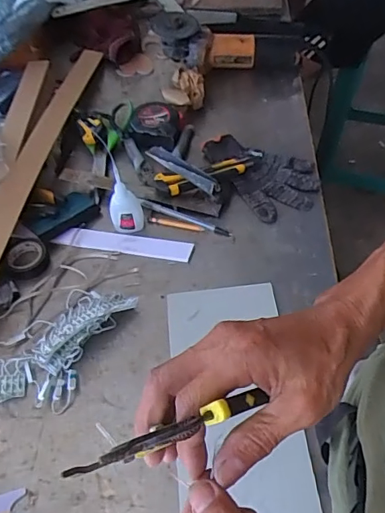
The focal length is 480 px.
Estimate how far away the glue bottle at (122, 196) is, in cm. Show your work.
Endpoints: (99, 135), (118, 232)
True span ~ 13.3 cm
Span in pixels = sqrt((118 - 99)**2 + (232 - 135)**2) = 99 px
Distance = focal length * true span / span in pixels = 480 * 13.3 / 99 = 64.5 cm
